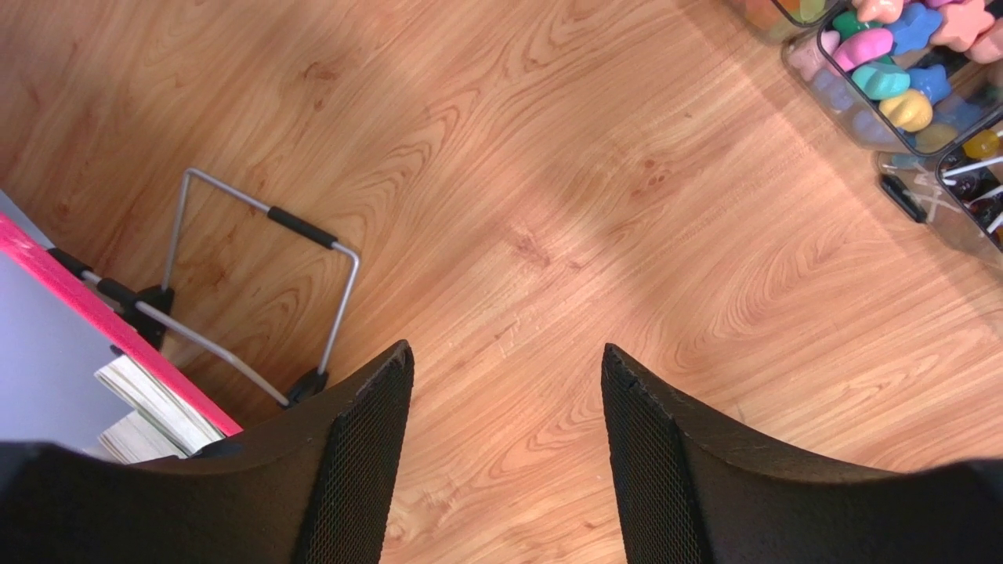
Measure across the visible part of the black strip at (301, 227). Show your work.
Actual size: about 5.4 cm
Edges: (268, 210), (333, 243)
Apparent size = sqrt((333 - 268)^2 + (243 - 210)^2) = 73 px
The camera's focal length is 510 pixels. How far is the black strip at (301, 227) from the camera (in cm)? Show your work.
Distance = focal length * actual size / apparent size = 510 * 5.4 / 73 = 37.7 cm
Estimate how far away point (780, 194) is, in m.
0.296
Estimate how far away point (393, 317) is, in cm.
37.9
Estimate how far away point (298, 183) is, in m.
0.364
